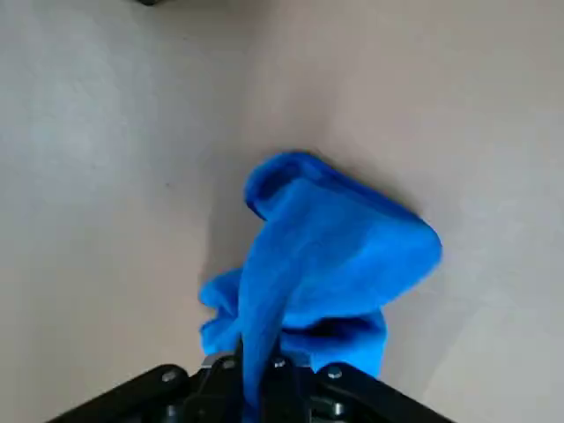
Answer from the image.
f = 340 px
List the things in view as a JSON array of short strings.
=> ["blue cloth", "black gripper", "pale flat surface", "small dark object at the top edge"]
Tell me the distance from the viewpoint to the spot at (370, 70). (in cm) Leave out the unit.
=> 16.9
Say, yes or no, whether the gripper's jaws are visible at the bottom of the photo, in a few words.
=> Yes, they are visible.
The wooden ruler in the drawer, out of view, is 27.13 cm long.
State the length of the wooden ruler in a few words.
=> 27.13 cm
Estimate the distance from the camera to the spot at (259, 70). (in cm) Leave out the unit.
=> 18.0
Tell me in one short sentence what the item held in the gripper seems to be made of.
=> It seems to be made of soft fabric.
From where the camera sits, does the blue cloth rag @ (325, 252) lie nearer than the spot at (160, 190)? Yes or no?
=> yes
